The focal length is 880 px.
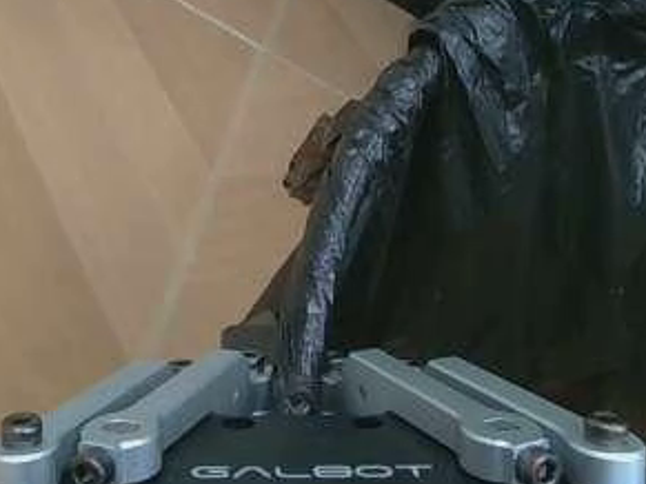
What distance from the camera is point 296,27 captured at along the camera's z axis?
2.940 feet

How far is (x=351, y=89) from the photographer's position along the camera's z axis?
2.869ft

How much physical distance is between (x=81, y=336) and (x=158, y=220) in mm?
121

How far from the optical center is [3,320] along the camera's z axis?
1.698 feet

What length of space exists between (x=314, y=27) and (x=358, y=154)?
29.63 inches

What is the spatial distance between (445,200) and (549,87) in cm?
4.2

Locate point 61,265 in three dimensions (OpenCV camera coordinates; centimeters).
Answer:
(-17.1, 1.5, 56.3)

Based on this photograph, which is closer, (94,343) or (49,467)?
(49,467)

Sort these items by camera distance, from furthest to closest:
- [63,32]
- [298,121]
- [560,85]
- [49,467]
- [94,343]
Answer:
[298,121]
[63,32]
[94,343]
[560,85]
[49,467]

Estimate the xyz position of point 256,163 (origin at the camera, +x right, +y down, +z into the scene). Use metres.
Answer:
(-0.056, -0.066, 0.729)

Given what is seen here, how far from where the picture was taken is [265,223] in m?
0.69

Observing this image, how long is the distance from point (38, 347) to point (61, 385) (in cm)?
2.7

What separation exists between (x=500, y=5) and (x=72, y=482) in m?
0.15

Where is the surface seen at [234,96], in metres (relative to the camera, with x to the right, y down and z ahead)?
(-0.079, -0.130, 0.770)

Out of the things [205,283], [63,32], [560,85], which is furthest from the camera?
[63,32]

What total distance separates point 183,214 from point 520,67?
45.3cm

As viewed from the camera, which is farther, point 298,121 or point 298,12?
point 298,12

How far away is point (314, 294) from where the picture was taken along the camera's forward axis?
0.18m

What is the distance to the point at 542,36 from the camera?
225mm

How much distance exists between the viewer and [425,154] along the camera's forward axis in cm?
21.8

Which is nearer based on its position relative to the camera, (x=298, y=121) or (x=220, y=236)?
(x=220, y=236)

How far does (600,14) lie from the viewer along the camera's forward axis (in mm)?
229

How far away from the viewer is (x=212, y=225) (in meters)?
0.66
